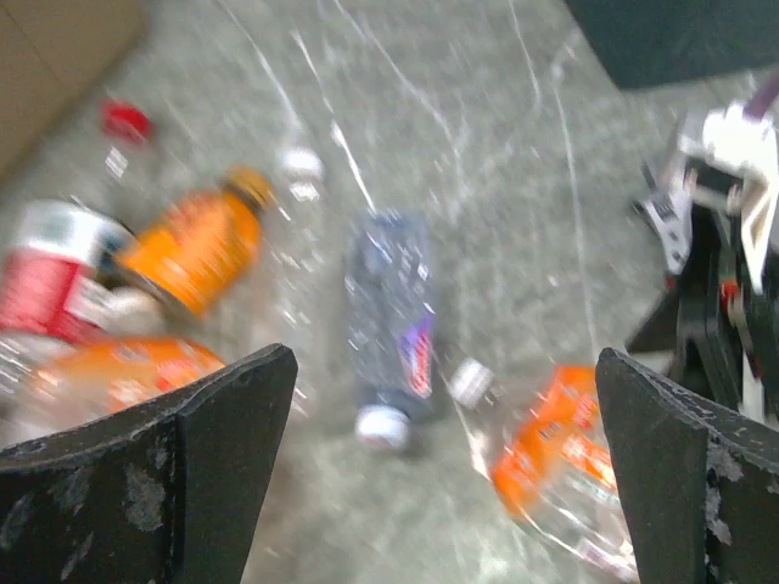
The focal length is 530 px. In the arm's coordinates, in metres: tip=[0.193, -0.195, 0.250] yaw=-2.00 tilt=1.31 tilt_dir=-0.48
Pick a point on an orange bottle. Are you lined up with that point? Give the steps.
Orange bottle: pixel (191, 254)
Going straight down, the gripper lands at: (388, 458)
Gap right in the picture ≈ -0.142 m
Gap up in the picture ≈ 0.118 m
Picture right, in the arm's axes = (cos(yaw), sin(yaw)) = (cos(-2.00), sin(-2.00)) = (-0.416, -0.909)
Picture up, in the arm's axes = (-sin(yaw), cos(yaw)) = (0.909, -0.416)
Move = gap right * picture right + gap up * picture up = -0.142 * (-0.416, -0.909) + 0.118 * (0.909, -0.416) = (0.166, 0.080) m
Goal = tip + move = (0.193, -0.195) + (0.166, 0.080) = (0.359, -0.115) m
Distance to move = sqrt(0.166^2 + 0.080^2) = 0.184 m
Lined up (within 0.02 m)? 0.184 >= 0.02, so no
